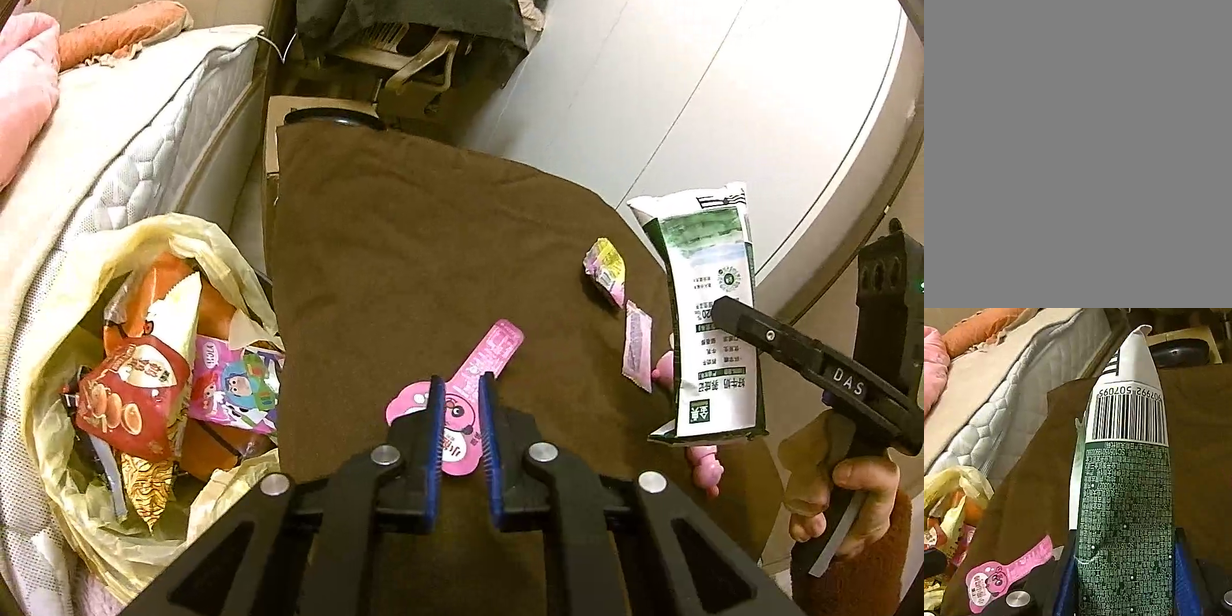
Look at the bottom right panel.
Between the tall green-and-white pouch at x=1126, y=552 and the surface at x=942, y=377, the one that lies farther from the camera is the surface at x=942, y=377.
Between the surface at x=961, y=430 and the surface at x=1105, y=326, the one that lies farther from the camera is the surface at x=1105, y=326.
Between the surface at x=1092, y=543 and the surface at x=942, y=333, the one that lies farther from the camera is the surface at x=942, y=333.
Between the surface at x=1075, y=389 and the surface at x=1129, y=472, the one that lies farther from the camera is the surface at x=1075, y=389.
The distance from the surface at x=1075, y=389 to the tall green-and-white pouch at x=1126, y=552 is 40.1 cm.
